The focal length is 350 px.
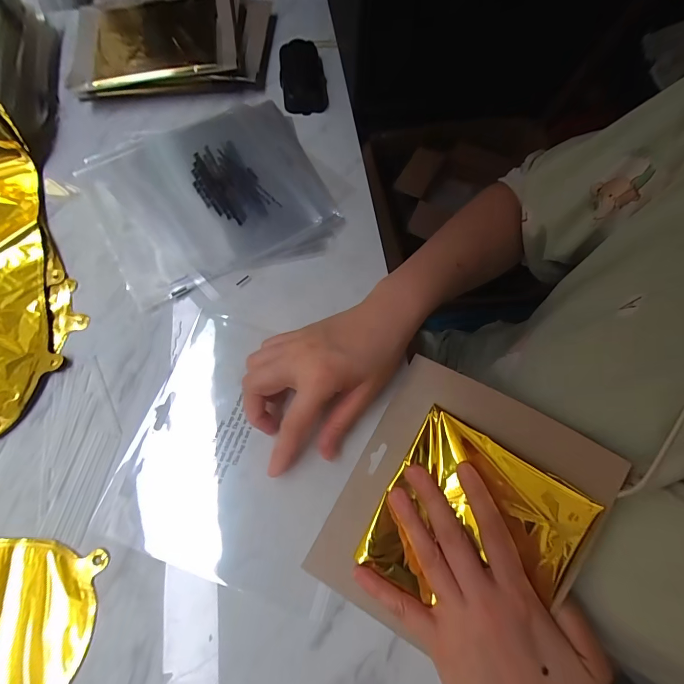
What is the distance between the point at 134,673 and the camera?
23.6cm

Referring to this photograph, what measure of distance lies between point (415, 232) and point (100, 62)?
65.5cm

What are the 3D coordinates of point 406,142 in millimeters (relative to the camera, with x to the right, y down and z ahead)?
(167, -515, 889)

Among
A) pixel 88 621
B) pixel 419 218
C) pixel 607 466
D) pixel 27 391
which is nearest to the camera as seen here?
pixel 607 466

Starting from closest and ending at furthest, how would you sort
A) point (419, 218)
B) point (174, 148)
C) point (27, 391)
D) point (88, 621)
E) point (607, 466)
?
point (607, 466)
point (88, 621)
point (27, 391)
point (174, 148)
point (419, 218)

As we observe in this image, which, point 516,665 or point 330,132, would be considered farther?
point 330,132

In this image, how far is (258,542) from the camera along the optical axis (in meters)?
0.267

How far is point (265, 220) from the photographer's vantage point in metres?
0.363

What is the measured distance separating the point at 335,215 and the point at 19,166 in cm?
33.6

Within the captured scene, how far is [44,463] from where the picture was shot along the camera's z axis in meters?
0.280

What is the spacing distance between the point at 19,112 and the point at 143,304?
26.3 centimetres

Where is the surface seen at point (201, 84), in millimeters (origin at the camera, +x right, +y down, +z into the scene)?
(-168, -308, 412)

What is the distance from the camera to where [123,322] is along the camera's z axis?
0.326 m

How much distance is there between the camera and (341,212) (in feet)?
1.186

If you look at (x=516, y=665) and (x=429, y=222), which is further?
(x=429, y=222)

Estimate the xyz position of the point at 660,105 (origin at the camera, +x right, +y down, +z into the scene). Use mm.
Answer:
(206, -153, 223)

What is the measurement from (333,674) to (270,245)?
0.356 m

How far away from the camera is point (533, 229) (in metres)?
0.307

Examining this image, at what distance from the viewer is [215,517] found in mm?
272

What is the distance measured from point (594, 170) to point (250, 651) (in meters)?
0.434

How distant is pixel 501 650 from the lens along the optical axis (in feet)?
0.696

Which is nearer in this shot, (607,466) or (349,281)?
(607,466)

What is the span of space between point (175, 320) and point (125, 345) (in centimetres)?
4.9
